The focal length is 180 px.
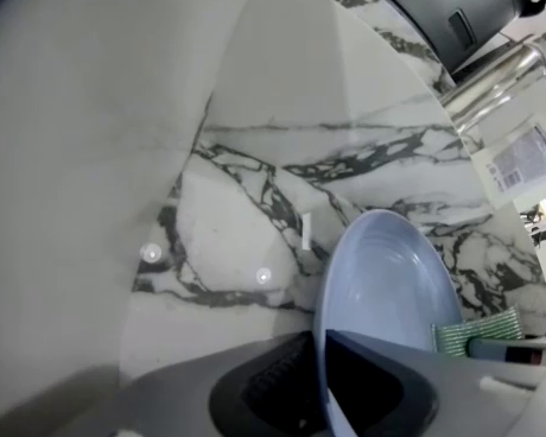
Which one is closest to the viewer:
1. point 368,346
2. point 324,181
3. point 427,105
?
point 368,346

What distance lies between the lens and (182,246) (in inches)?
4.01

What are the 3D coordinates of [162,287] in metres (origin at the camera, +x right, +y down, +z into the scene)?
(-0.060, 0.034, 0.086)

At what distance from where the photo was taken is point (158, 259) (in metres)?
0.092

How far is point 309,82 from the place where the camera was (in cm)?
10.6

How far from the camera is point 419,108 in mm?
97

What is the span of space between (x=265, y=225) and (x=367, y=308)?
10.9 cm

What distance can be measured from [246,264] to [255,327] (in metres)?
0.039

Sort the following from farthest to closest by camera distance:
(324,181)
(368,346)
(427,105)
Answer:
1. (324,181)
2. (427,105)
3. (368,346)

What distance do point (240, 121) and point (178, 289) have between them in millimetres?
124

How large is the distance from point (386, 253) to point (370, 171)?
0.085 m

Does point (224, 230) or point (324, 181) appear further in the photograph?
point (324, 181)

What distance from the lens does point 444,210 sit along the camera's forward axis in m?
0.174

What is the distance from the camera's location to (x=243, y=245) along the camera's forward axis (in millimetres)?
117

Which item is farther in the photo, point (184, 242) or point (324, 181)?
point (324, 181)

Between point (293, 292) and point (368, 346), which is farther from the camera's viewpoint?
point (293, 292)

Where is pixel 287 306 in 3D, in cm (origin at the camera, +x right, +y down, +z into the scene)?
(0.8, 5.6, 10.5)

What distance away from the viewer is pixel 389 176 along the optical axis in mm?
155

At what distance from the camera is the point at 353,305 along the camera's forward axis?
0.118 meters

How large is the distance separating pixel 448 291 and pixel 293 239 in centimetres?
22.3

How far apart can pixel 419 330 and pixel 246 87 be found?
28.2 centimetres

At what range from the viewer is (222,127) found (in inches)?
5.62

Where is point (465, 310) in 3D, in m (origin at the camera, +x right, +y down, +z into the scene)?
(0.297, 0.137, 0.153)
